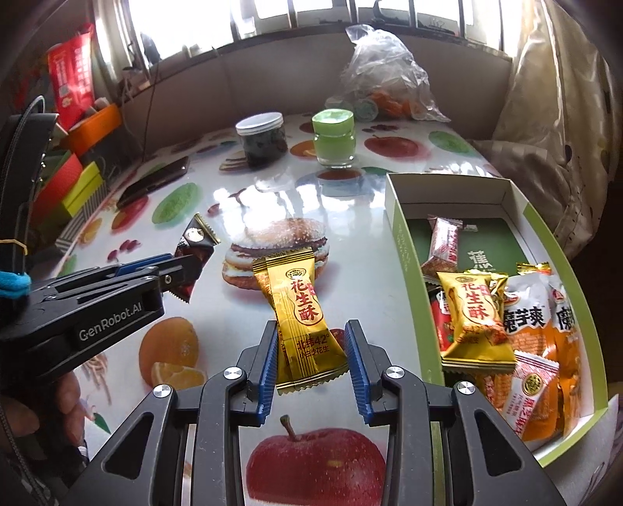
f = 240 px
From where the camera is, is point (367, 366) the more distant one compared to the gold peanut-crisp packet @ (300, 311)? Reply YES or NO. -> NO
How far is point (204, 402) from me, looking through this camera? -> About 6.0 centimeters
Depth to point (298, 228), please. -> About 22.1 centimeters
